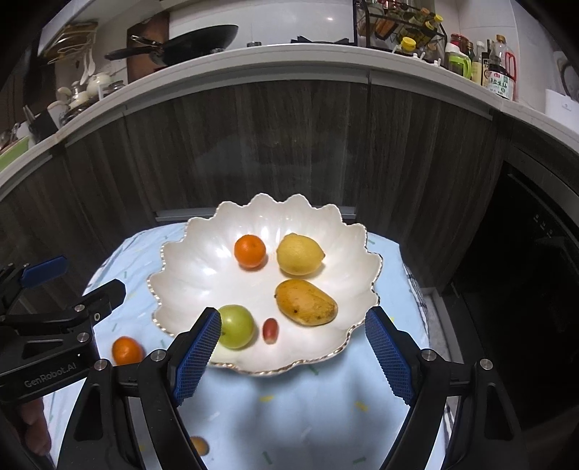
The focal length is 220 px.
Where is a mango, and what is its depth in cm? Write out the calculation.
Pixel: (306, 302)
Edges: (277, 286), (330, 321)
Size in pixels = sqrt((330 - 277)^2 + (321 - 286)^2) = 64 px
Physical size: about 7.4 cm
Depth = focal length * physical size / size in pixels = 220 * 7.4 / 64 = 25.4 cm
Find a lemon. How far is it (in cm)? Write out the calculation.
Pixel: (299, 254)
Edges: (277, 247), (321, 264)
Size in pixels = sqrt((321 - 277)^2 + (264 - 247)^2) = 47 px
Physical size: about 6.2 cm
Depth = focal length * physical size / size in pixels = 220 * 6.2 / 47 = 29.0 cm
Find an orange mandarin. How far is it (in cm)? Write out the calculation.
Pixel: (250, 250)
Edges: (250, 234), (250, 270)
Size in pixels = 270 - 234 = 36 px
Physical size: about 5.2 cm
Depth = focal length * physical size / size in pixels = 220 * 5.2 / 36 = 31.8 cm
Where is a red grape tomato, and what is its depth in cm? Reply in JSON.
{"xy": [270, 330], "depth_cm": 23.8}
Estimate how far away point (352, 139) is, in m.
0.43
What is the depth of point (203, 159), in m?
0.47
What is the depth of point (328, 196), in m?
0.53
